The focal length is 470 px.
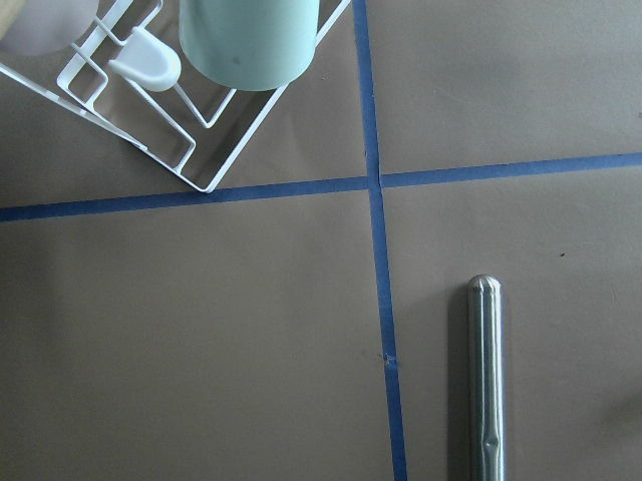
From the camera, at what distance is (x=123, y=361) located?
33.8cm

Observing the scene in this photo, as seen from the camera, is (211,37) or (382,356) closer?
(211,37)

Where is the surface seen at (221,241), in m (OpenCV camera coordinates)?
(-0.073, -0.002, 0.339)

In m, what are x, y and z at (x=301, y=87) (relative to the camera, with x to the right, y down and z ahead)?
(-0.015, -0.113, 0.339)

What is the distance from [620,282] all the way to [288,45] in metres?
0.30

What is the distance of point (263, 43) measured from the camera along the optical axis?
22.3 centimetres

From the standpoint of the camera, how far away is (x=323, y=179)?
34.1 centimetres

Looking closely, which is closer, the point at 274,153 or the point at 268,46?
the point at 268,46

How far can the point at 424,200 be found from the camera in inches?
13.51

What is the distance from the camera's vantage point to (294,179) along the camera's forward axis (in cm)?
34.0

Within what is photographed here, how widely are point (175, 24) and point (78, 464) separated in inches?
12.83

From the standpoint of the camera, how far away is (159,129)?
335 millimetres

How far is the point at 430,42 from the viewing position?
1.119ft

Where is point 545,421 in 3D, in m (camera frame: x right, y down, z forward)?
(0.167, 0.134, 0.349)

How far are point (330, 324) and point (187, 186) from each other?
144mm

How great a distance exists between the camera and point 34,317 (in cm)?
33.6

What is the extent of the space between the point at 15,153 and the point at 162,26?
0.14 m

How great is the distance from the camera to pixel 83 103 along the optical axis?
328mm

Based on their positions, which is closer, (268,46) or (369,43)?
(268,46)

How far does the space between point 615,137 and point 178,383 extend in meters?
0.37

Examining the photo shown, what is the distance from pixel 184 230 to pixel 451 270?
198 millimetres
